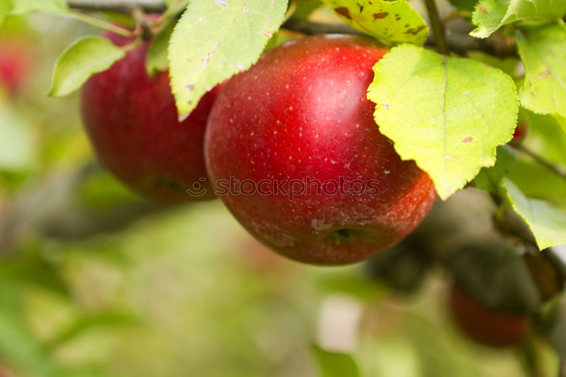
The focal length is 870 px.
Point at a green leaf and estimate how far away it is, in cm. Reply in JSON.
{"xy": [444, 112], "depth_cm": 26.5}
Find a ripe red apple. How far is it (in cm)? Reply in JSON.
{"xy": [310, 149], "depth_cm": 27.9}
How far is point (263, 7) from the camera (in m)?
0.272
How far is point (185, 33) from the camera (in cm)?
26.3
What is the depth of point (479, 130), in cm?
26.1
